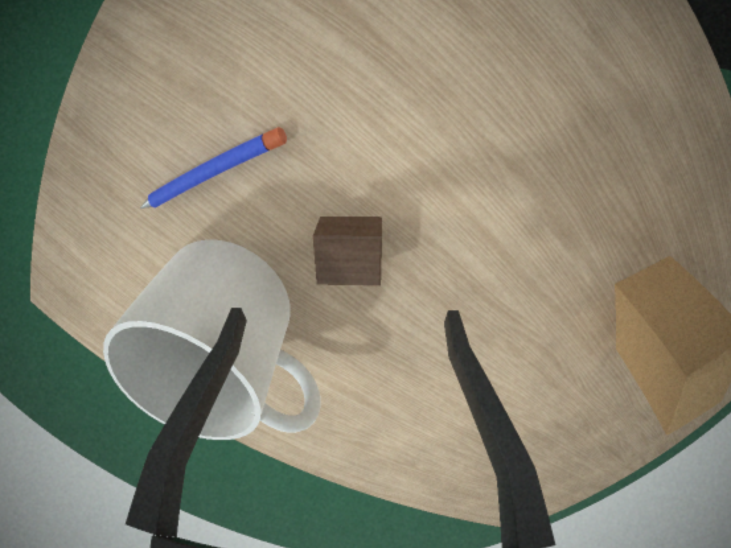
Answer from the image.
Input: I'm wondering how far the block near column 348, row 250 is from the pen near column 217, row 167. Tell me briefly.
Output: I get 0.078 m.
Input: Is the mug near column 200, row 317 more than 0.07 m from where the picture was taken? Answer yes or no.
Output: Yes
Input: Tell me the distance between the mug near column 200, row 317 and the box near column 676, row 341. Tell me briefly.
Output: 0.245 m
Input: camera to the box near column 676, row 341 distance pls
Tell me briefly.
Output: It's about 0.138 m away.
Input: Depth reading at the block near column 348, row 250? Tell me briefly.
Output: It's roughly 0.161 m from the lens.
